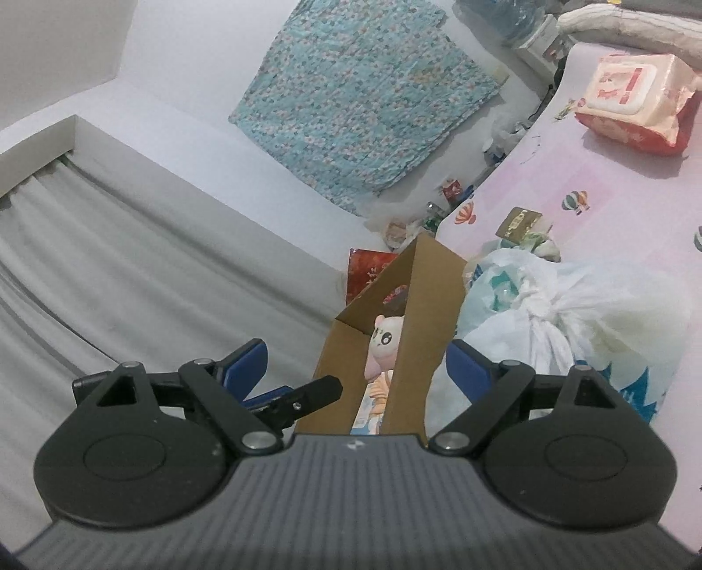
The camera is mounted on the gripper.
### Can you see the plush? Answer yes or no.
yes

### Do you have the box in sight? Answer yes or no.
yes

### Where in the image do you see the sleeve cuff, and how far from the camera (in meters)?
not in the image

